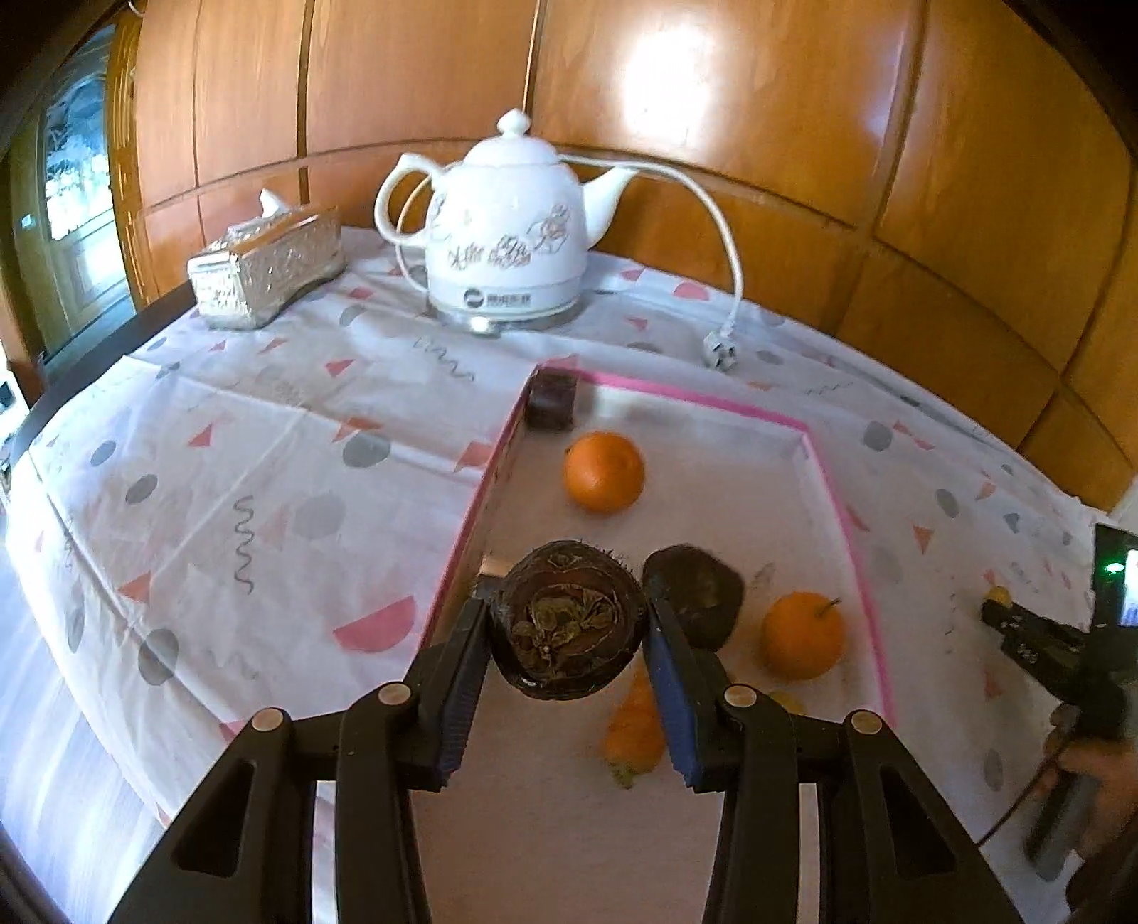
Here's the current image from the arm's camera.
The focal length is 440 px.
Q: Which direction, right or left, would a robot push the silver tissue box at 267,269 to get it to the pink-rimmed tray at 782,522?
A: right
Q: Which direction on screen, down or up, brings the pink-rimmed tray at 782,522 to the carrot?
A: down
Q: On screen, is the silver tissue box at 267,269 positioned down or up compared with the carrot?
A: up
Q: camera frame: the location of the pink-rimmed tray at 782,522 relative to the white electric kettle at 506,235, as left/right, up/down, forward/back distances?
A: right 17.2 cm / down 21.6 cm / back 6.0 cm
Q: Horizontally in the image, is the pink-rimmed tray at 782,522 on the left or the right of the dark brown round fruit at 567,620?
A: right
